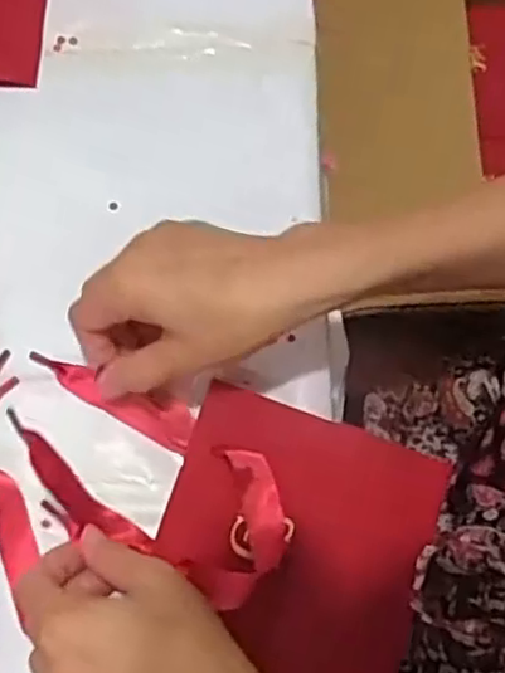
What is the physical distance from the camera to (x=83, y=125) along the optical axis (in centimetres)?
51.1

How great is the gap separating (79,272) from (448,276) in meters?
0.208

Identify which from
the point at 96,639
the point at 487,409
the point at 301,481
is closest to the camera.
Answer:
the point at 96,639

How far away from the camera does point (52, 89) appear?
519mm

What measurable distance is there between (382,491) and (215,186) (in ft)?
0.673

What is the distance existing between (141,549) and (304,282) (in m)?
0.161

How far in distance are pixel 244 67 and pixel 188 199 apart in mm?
93

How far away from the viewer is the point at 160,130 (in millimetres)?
514

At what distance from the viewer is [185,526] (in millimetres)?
424

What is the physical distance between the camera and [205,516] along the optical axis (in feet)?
1.396

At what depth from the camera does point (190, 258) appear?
1.260ft

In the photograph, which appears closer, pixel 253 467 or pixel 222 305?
pixel 222 305

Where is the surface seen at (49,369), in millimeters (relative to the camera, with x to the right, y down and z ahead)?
(-115, 19, 458)

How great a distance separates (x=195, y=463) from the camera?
0.432 m

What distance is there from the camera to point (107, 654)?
0.346 meters

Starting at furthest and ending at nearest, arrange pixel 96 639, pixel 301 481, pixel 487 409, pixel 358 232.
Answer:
pixel 487 409, pixel 301 481, pixel 358 232, pixel 96 639

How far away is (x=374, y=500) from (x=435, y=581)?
0.069 m

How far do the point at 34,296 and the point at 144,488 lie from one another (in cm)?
13.0

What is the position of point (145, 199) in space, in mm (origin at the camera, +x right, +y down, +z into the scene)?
(-64, -82, 493)

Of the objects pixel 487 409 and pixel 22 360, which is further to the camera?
pixel 487 409

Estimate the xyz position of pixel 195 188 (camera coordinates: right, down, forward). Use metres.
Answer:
(-0.035, -0.089, 0.500)

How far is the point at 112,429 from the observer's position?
0.448m

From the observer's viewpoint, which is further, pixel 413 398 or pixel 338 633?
pixel 413 398
